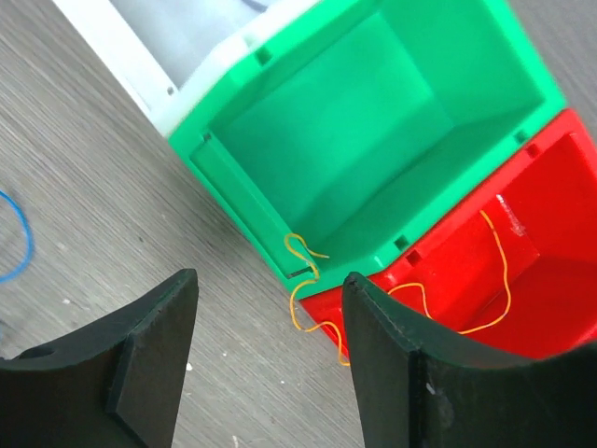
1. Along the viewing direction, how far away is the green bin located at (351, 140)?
~11.0 inches
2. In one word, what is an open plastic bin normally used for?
Storage
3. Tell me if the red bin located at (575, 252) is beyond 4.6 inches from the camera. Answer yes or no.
Yes
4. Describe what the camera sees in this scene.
Three open plastic bins, white, green and red, sit in a diagonal row on a grey wood-grain surface. A thin yellow-orange string trails over the edges of the green and red bins, and part of a blue string or cord shows at the left. Two black gripper fingers reach in from the bottom of the view.
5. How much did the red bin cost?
Can't tell from the photo.
